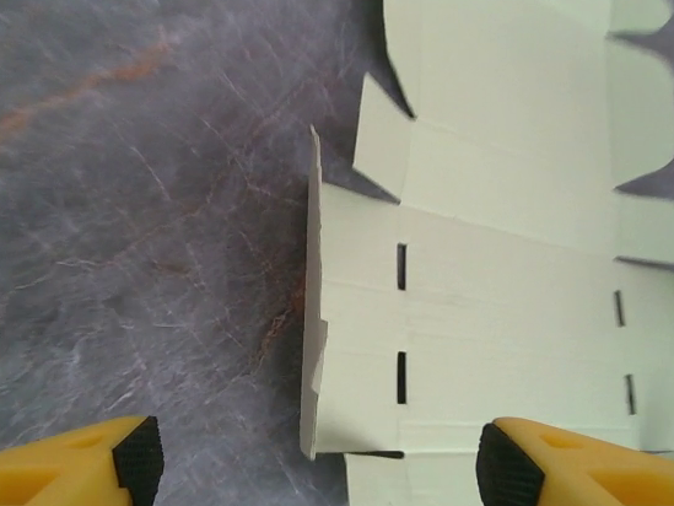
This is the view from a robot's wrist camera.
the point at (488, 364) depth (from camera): 22.3 cm
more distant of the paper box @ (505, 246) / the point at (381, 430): the paper box @ (505, 246)
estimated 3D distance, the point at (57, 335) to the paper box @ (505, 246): 19.5 cm
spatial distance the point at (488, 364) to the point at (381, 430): 6.3 cm
